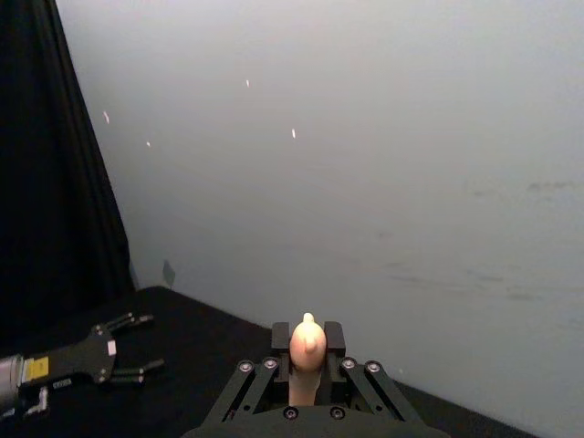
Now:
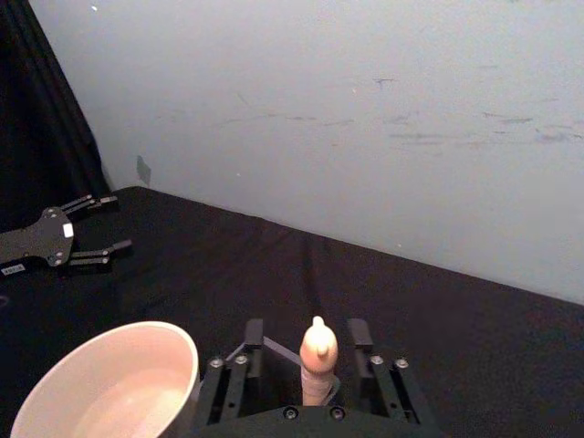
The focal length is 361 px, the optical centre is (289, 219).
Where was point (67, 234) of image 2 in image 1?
[110, 352]
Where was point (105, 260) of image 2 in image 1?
[141, 378]
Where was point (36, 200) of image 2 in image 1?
[66, 295]
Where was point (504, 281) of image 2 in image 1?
[498, 415]
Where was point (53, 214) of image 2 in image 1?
[100, 332]
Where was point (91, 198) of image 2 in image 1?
[132, 316]
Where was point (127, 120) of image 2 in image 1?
[160, 231]
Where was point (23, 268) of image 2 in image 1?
[70, 382]
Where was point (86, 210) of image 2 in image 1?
[126, 327]
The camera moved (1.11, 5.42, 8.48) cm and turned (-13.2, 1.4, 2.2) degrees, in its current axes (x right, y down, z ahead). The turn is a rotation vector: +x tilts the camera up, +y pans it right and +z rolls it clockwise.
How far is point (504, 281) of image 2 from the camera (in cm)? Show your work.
Match in image 1: (498, 415)
Lens distortion: small
With the camera's turn undone = (498, 415) rotated by (13.2, -1.4, -2.2) degrees = (474, 309)
Parallax in x = 474 − 504 = -30 px
Pixels from centre = 474 − 289 = 185 px
Depth = (focal length × move right − pixels from centre × move ahead) / parallax = (361 × 1.11 − 185 × 8.48) / (-30) = (400.71 − 1568.8) / (-30) = -1168.09 / (-30) = 38.9 cm
